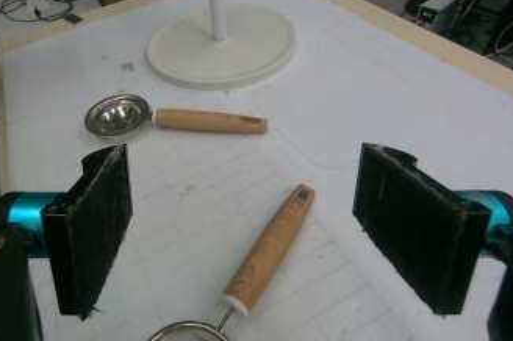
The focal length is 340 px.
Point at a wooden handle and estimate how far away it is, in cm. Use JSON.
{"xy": [174, 118], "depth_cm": 36.2}
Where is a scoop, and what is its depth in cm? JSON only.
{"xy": [121, 111], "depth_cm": 39.6}
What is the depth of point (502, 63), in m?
1.341
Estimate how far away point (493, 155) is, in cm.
30.5
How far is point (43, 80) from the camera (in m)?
0.482
